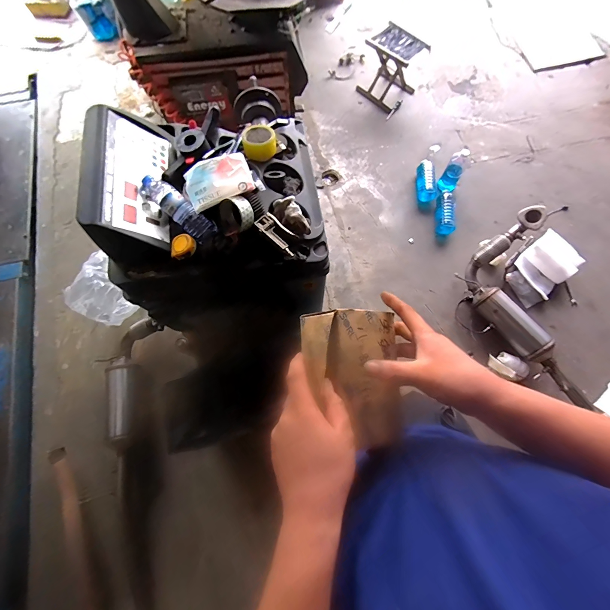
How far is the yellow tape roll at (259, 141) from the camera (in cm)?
86.6
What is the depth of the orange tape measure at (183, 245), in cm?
76.3
